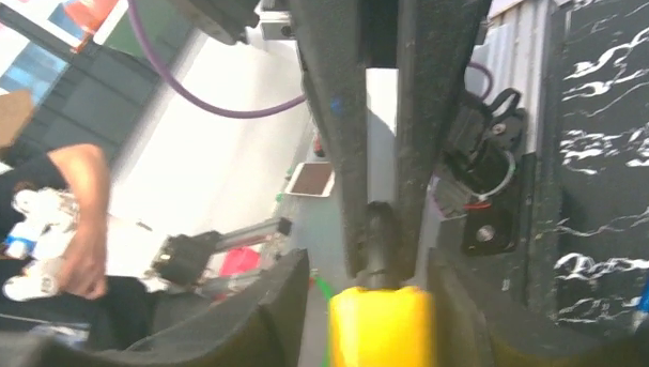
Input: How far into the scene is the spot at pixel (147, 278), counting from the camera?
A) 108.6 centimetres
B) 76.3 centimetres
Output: A) 108.6 centimetres
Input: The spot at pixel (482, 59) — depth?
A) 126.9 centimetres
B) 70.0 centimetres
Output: B) 70.0 centimetres
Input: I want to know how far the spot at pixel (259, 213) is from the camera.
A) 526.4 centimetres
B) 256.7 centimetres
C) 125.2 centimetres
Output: B) 256.7 centimetres
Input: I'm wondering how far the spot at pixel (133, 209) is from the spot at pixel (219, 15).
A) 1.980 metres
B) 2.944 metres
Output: A) 1.980 metres
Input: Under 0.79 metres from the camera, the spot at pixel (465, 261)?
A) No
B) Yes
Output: B) Yes
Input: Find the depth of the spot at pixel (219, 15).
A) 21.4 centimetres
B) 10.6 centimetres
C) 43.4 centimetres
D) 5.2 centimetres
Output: C) 43.4 centimetres
